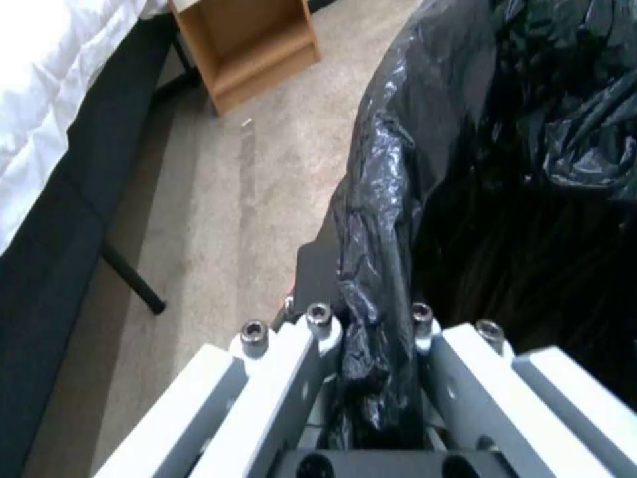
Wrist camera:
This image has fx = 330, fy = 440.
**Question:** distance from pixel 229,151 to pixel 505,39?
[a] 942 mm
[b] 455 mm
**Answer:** a

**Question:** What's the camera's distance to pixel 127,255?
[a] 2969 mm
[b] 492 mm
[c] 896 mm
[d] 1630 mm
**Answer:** c

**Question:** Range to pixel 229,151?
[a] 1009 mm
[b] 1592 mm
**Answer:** a

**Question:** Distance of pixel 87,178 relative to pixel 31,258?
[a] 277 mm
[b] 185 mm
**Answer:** b

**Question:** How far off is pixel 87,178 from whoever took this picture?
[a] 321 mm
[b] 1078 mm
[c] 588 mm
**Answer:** c

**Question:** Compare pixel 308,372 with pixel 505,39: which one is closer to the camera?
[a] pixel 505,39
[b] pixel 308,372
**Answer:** b

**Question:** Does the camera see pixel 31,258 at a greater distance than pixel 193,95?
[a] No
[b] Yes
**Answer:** a

